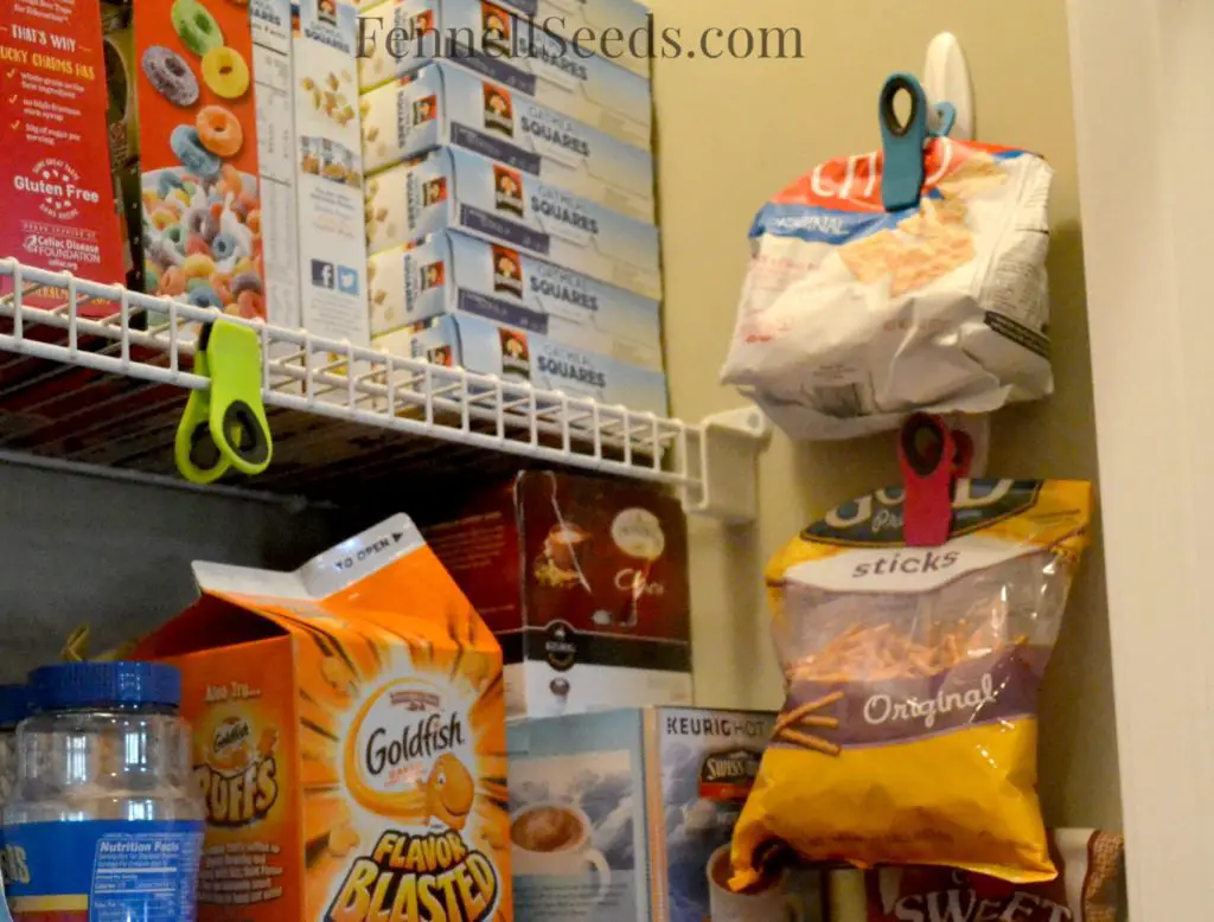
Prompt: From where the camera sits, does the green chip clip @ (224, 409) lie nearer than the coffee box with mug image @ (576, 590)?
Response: yep

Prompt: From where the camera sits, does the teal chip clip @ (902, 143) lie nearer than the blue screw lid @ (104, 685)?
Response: nope

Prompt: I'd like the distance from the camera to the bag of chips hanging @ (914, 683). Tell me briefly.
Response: Roughly 5.2ft.

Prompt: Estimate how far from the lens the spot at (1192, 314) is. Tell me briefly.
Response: Maybe 5.0ft.

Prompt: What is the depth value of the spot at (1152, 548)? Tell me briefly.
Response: Approximately 5.0ft.

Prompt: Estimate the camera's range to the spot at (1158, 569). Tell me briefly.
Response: About 5.0ft from the camera.

